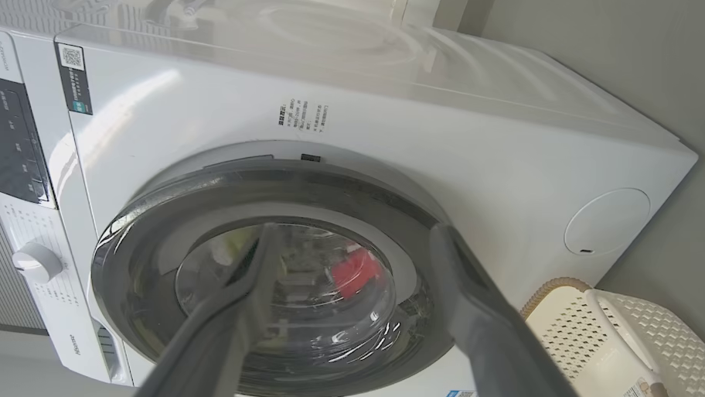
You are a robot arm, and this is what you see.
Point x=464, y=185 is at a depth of 41.9 cm.
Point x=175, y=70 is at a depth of 31.9 cm.
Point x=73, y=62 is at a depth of 30.4 cm.
